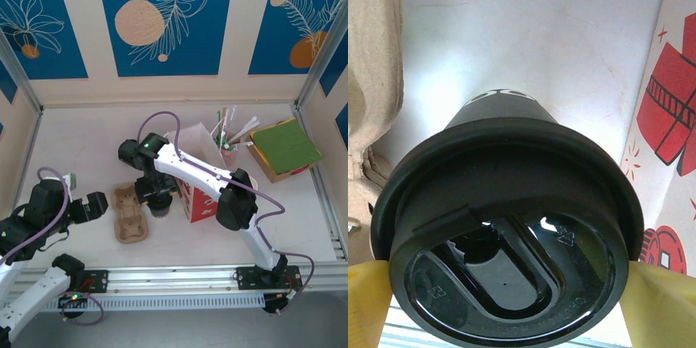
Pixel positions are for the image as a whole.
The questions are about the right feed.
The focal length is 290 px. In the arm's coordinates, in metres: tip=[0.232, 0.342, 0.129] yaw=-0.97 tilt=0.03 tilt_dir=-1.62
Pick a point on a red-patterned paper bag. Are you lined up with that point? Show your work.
Red-patterned paper bag: at (692, 130)
Where the gripper would land: (505, 276)
Gap right in the image: about 0.083 m
Gap up in the image: about 0.031 m
Image right, in the arm's axes = (cos(yaw), sin(yaw)) = (cos(-0.97), sin(-0.97)) = (0.565, -0.825)
Image up, in the arm's axes = (-sin(yaw), cos(yaw)) = (0.825, 0.565)
Move = gap right * image right + gap up * image up = 0.083 * (0.565, -0.825) + 0.031 * (0.825, 0.565) = (0.072, -0.051) m
Goal = tip + move = (0.232, 0.342) + (0.072, -0.051) = (0.304, 0.291) m
Length of the move = sqrt(0.072^2 + (-0.051)^2) = 0.088 m
Lined up (within 0.02 m)? 0.088 >= 0.02, so no
